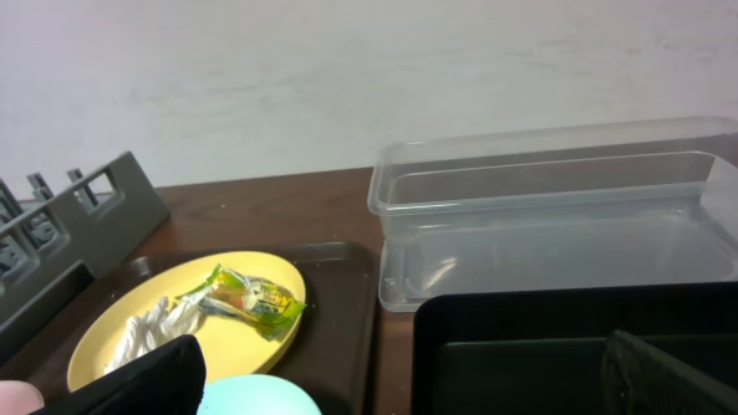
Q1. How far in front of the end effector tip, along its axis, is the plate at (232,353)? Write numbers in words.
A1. One hundred seventy-three millimetres.

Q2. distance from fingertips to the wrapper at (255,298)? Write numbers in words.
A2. Two hundred eighty-nine millimetres.

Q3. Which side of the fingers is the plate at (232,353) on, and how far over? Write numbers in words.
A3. Left one hundred thirty millimetres.

